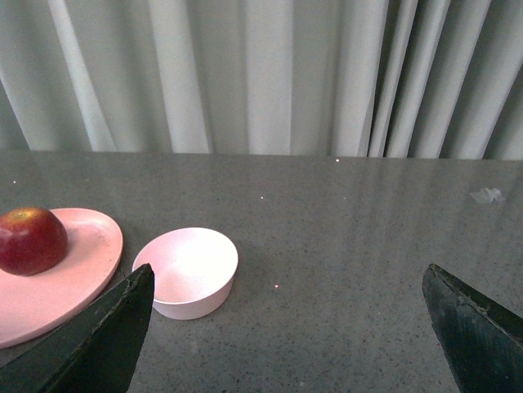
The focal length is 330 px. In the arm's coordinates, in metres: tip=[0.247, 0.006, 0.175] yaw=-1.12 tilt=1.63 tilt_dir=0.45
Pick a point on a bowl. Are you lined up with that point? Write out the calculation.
Bowl: at (187, 271)
Spot straight below the gripper: below the picture
Offset right in the picture ≈ -0.112 m
Offset up in the picture ≈ 0.255 m
Picture right, in the arm's axes = (cos(yaw), sin(yaw)) = (cos(-1.12), sin(-1.12)) = (0.436, -0.900)
Picture up, in the arm's axes = (-sin(yaw), cos(yaw)) = (0.900, 0.436)
Move = offset right × picture right + offset up × picture up = -0.112 × (0.436, -0.900) + 0.255 × (0.900, 0.436) = (0.181, 0.212) m
New position = tip + move = (0.247, 0.006) + (0.181, 0.212) = (0.428, 0.218) m
Length of the move = √(0.181² + 0.212²) = 0.279 m
Lined up (within 0.02 m)? 0.279 ≥ 0.02, so no
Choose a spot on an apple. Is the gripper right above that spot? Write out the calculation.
Apple: at (31, 240)
Spot straight below the gripper: below the picture
Offset right in the picture ≈ -0.298 m
Offset up in the picture ≈ 0.251 m
Picture right, in the arm's axes = (cos(yaw), sin(yaw)) = (cos(-1.12), sin(-1.12)) = (0.436, -0.900)
Picture up, in the arm's axes = (-sin(yaw), cos(yaw)) = (0.900, 0.436)
Move = offset right × picture right + offset up × picture up = -0.298 × (0.436, -0.900) + 0.251 × (0.900, 0.436) = (0.096, 0.378) m
New position = tip + move = (0.247, 0.006) + (0.096, 0.378) = (0.343, 0.384) m
Length of the move = √(0.096² + 0.378²) = 0.390 m
Lined up (within 0.02 m)? 0.390 ≥ 0.02, so no
